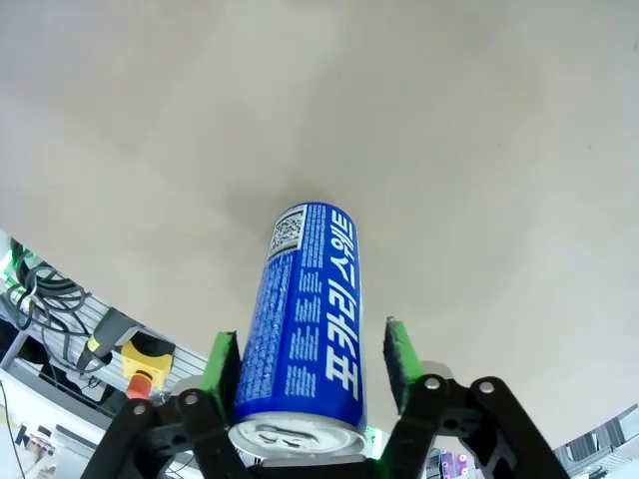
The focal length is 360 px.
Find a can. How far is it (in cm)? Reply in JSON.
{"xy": [301, 398], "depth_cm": 9.7}
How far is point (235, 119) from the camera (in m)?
0.176
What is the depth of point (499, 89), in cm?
15.7
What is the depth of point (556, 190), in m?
0.189
